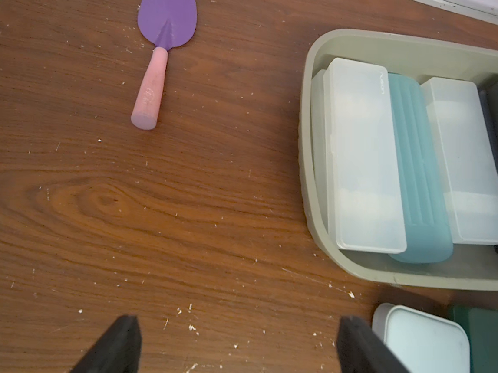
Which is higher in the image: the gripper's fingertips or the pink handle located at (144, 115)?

the pink handle located at (144, 115)

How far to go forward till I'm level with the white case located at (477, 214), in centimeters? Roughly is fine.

20 cm

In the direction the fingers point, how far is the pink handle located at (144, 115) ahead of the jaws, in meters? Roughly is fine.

0.22 m

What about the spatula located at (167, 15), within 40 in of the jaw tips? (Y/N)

Y

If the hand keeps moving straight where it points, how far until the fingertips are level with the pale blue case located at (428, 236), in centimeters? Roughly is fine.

18 cm

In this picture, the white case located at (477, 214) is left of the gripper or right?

right

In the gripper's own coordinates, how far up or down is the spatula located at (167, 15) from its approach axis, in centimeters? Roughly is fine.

up by 6 cm

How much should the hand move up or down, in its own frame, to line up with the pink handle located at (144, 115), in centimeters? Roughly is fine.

down by 2 cm

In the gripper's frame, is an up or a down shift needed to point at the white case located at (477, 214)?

down

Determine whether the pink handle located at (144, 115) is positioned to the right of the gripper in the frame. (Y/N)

N

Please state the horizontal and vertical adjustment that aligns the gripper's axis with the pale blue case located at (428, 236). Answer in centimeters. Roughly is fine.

right by 21 cm / down by 14 cm

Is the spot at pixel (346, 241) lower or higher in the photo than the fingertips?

higher

